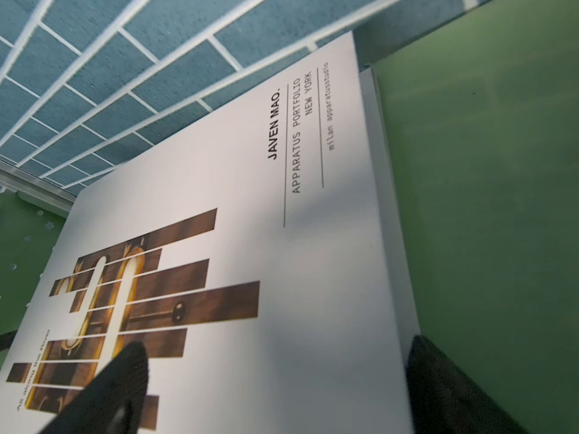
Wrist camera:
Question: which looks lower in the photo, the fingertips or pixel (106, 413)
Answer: pixel (106, 413)

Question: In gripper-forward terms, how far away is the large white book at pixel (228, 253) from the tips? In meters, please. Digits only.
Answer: 0.067

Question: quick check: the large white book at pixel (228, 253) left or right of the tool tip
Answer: left

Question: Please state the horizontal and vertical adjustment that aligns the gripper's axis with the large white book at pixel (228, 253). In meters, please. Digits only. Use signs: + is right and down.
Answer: (-0.022, 0.020)

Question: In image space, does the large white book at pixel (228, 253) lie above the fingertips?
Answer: yes

